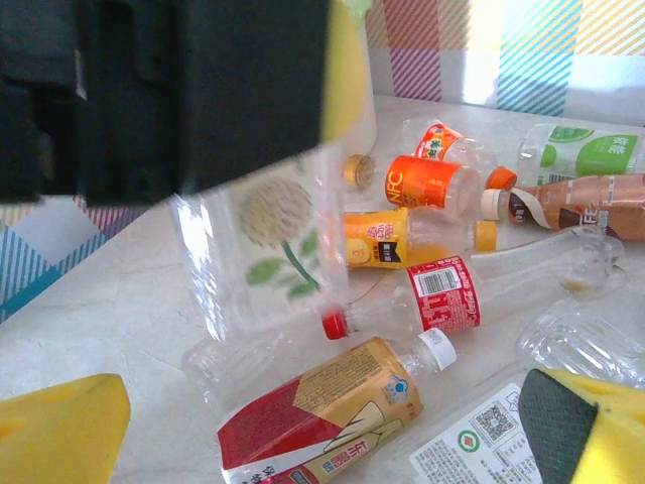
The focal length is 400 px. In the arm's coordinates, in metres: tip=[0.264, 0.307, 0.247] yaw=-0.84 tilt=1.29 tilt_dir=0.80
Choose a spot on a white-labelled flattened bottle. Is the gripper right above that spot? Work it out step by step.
White-labelled flattened bottle: pixel (475, 444)
Spot straight below the gripper: below the image
Error right in the image: about 0.049 m
Error up in the image: about 0.047 m
Image right, in the arm's axes = (cos(yaw), sin(yaw)) = (cos(-0.84), sin(-0.84)) = (0.667, -0.745)
Image up, in the arm's axes = (-sin(yaw), cos(yaw)) = (0.745, 0.667)
Move = error right * image right + error up * image up = 0.049 * (0.667, -0.745) + 0.047 * (0.745, 0.667) = (0.068, -0.005) m
Goal = tip + move = (0.264, 0.307) + (0.068, -0.005) = (0.332, 0.302) m
Length of the move = sqrt(0.068^2 + (-0.005)^2) = 0.068 m
Lined up (within 0.02 m)? 0.068 >= 0.02, so no
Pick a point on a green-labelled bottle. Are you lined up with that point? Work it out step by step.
Green-labelled bottle: pixel (581, 151)
Spot straight below the gripper: below the image
Error right in the image: about 0.221 m
Error up in the image: about 0.297 m
Image right, in the arm's axes = (cos(yaw), sin(yaw)) = (cos(-0.84), sin(-0.84)) = (0.667, -0.745)
Image up, in the arm's axes = (-sin(yaw), cos(yaw)) = (0.745, 0.667)
Move = error right * image right + error up * image up = 0.221 * (0.667, -0.745) + 0.297 * (0.745, 0.667) = (0.369, 0.033) m
Goal = tip + move = (0.264, 0.307) + (0.369, 0.033) = (0.633, 0.340) m
Length of the move = sqrt(0.369^2 + 0.033^2) = 0.370 m
Lined up (within 0.02 m)? 0.370 >= 0.02, so no
